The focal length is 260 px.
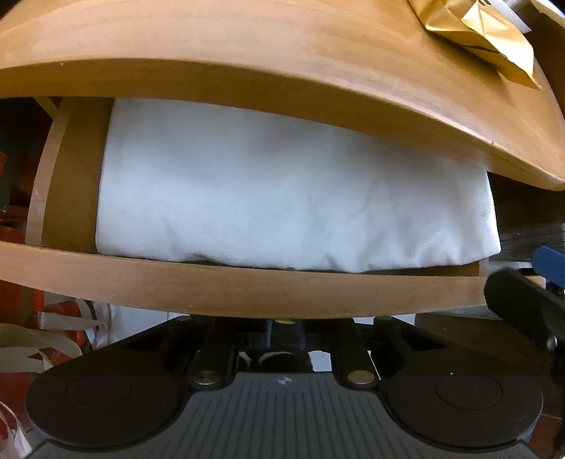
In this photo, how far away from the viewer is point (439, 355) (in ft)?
0.211

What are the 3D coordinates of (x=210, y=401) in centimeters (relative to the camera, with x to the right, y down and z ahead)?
(-1.8, 3.8, 5.2)

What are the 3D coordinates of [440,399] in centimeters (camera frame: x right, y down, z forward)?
(3.8, 3.9, 4.7)

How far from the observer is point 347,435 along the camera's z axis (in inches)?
1.67

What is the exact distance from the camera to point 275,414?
0.163 ft

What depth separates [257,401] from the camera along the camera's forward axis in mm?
54

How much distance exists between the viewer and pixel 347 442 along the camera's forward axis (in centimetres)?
4.1

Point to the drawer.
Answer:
(247,289)

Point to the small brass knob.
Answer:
(285,321)

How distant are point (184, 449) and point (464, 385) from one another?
6.8 cm

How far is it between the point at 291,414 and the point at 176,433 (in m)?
0.026

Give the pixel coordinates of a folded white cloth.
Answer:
[289, 197]

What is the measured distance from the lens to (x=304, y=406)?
0.173ft

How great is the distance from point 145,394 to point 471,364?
0.089 metres

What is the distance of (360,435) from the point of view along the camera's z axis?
0.042 meters

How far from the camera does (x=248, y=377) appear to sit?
0.207 ft

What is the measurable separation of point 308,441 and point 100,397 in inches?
1.95
